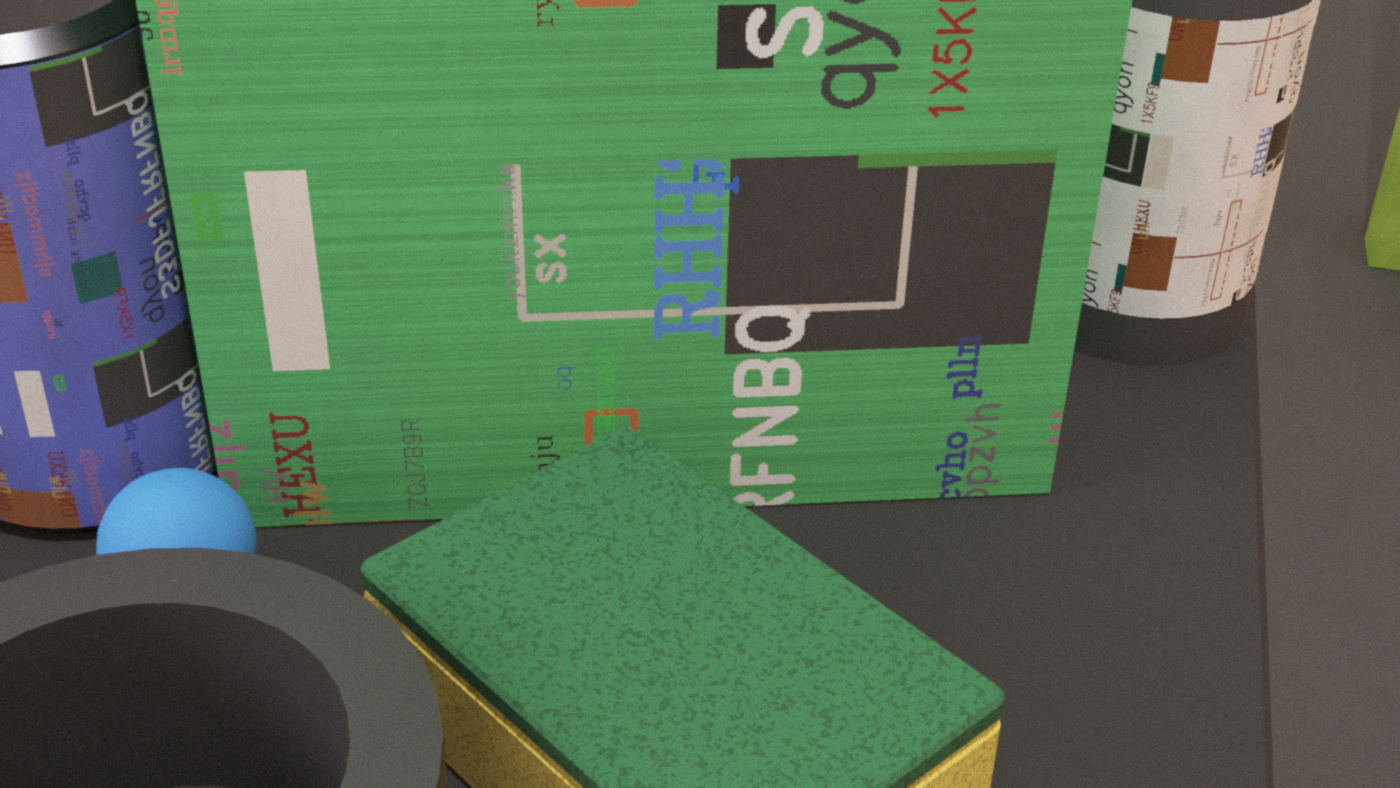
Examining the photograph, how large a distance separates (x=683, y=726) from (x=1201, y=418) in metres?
0.195

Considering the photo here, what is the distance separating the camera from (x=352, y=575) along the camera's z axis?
0.409m

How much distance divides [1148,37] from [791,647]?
180mm

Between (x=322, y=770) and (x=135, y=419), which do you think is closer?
(x=322, y=770)

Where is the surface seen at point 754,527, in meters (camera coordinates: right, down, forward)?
(0.011, 0.027, 0.369)

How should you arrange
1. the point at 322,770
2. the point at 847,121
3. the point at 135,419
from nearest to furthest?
the point at 322,770
the point at 847,121
the point at 135,419

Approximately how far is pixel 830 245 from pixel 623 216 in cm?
4.5

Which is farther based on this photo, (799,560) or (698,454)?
(698,454)

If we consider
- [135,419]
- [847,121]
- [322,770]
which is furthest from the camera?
[135,419]

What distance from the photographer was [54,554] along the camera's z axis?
41.3cm

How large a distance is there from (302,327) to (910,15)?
14.2cm

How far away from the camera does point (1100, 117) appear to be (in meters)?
0.377

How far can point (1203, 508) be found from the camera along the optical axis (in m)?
0.434

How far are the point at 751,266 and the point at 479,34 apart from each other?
0.077m

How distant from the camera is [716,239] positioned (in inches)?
15.21

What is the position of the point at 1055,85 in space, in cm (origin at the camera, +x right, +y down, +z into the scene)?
(7.2, -6.2, 37.2)

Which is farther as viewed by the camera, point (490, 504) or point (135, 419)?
point (135, 419)

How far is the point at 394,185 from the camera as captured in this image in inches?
14.65

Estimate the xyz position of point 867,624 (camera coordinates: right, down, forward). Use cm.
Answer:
(3.1, 4.3, 34.7)

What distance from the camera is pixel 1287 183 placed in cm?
234.5

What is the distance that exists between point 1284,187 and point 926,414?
6.741 feet

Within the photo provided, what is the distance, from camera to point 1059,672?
0.389 metres

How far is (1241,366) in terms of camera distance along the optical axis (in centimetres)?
48.1
